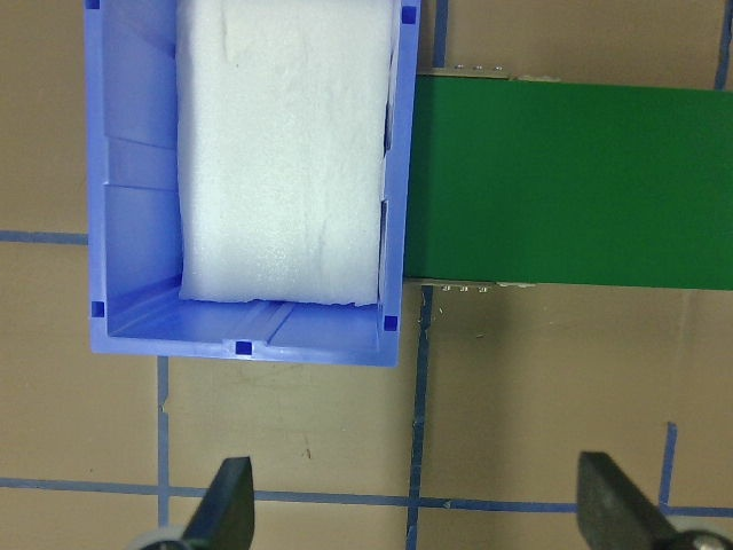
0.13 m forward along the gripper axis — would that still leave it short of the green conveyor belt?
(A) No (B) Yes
(B)
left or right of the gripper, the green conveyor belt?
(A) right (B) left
(A)
